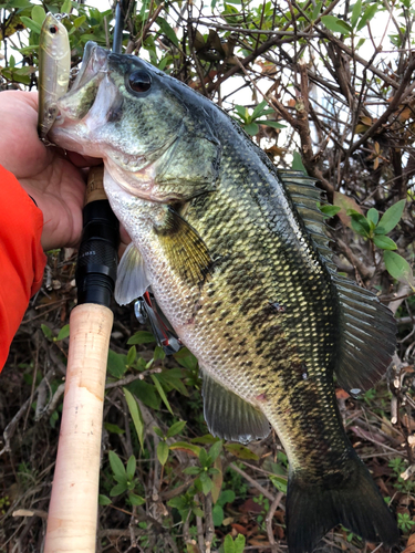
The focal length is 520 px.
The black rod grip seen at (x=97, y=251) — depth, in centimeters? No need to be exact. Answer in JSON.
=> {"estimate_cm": 38}
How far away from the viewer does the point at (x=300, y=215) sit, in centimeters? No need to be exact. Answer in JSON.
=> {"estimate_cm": 41}
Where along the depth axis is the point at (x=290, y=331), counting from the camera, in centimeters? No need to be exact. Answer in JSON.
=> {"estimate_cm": 40}
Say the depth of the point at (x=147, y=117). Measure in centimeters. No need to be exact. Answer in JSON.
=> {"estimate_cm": 39}
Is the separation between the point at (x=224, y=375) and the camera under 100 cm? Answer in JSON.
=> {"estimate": true}
